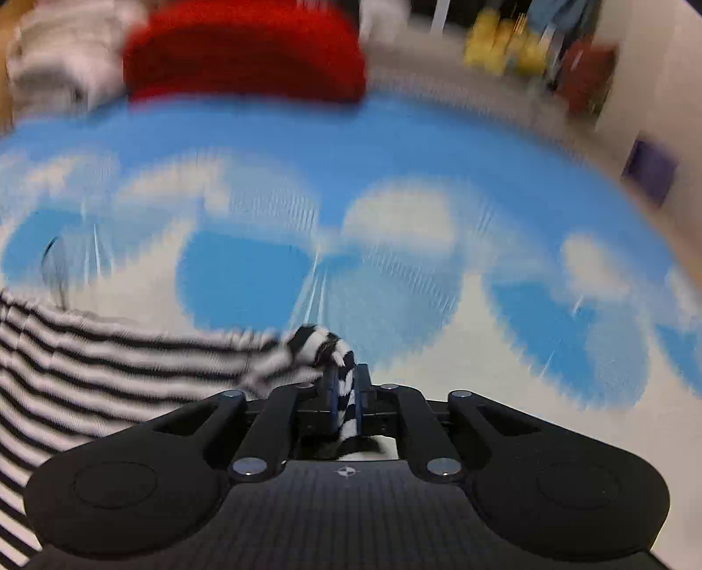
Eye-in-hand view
<question>Find which of the striped garment near (108,359) and point (127,139) lies farther from the camera. Reply in plain English.</question>
<answer>Point (127,139), I'd say.</answer>
<question>What is the distance between the camera and point (121,179)? Reply in plain English.</question>
<answer>Roughly 35.6 cm.</answer>
<question>Tell me how far into the scene point (388,369) sits, measured from the camera. Reply in plain English.</question>
<answer>Close to 22.2 cm.</answer>
<question>Do you think point (572,226) or point (284,416) is closer to the camera? Reply in plain English.</question>
<answer>Pretty sure it's point (284,416).</answer>
<question>Which is nearest the camera out of point (450,206) and point (240,322)? Reply in plain English.</question>
<answer>Point (240,322) sits closer.</answer>
<question>Work out how far point (572,226) is from the striped garment near (108,359). Reply in plain English.</question>
<answer>About 59.9 cm, straight-line.</answer>
<question>Using depth, how far is point (388,369) from point (284,416)? Reply in plain English.</question>
<answer>approx 15.3 cm</answer>
